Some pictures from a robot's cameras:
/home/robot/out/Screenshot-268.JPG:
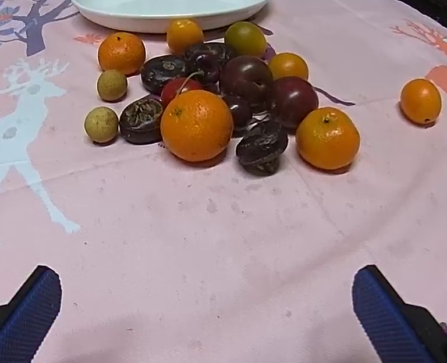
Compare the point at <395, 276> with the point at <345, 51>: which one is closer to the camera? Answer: The point at <395, 276>
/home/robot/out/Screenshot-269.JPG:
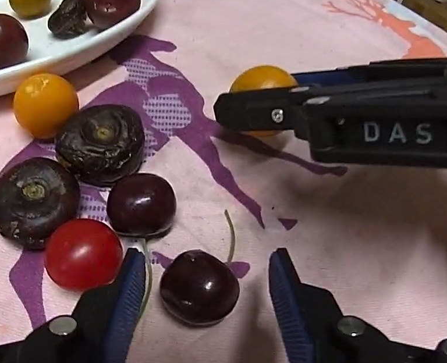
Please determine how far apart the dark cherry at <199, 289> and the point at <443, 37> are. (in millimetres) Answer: 418 millimeters
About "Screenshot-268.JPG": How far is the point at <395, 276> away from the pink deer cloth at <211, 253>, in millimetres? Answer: 101 millimeters
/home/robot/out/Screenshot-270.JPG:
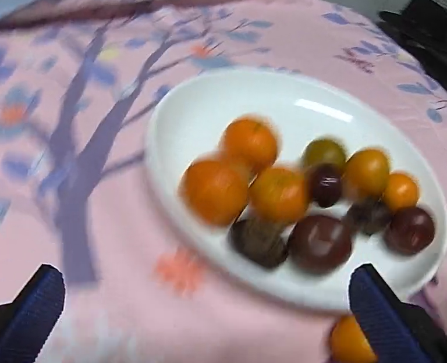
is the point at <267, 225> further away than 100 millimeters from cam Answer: Yep
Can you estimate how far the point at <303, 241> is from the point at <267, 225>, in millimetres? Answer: 24 millimeters
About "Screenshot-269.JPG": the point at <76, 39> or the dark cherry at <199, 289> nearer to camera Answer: The dark cherry at <199, 289>
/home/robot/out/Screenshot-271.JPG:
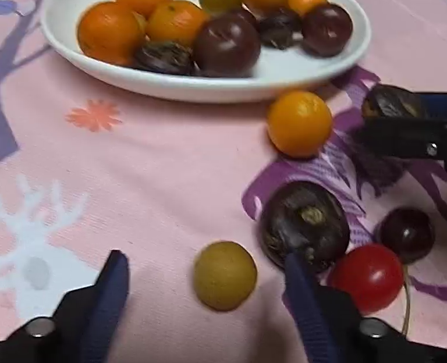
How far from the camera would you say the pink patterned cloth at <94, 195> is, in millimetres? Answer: 169 millimeters
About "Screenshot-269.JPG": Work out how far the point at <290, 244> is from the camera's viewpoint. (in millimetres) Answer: 165 millimeters
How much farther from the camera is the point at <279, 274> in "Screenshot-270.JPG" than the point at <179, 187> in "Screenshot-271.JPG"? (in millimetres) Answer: 43 millimeters
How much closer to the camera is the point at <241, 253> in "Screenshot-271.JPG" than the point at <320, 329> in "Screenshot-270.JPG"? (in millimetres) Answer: 66 millimeters
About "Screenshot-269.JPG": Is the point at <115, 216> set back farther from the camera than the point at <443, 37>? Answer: Nope
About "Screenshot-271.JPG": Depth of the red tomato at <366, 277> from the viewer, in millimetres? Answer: 132 millimeters
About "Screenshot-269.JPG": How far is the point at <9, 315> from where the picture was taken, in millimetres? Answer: 122 millimeters
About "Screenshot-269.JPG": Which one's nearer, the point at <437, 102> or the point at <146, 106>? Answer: The point at <437, 102>
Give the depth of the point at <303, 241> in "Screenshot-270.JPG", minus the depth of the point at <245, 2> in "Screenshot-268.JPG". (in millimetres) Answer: -235 millimeters
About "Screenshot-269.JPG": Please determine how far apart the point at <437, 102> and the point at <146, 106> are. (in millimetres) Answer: 165 millimeters
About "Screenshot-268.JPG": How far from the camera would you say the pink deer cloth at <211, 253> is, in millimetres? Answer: 185 millimeters
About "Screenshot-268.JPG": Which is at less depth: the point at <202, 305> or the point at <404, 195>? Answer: The point at <202, 305>
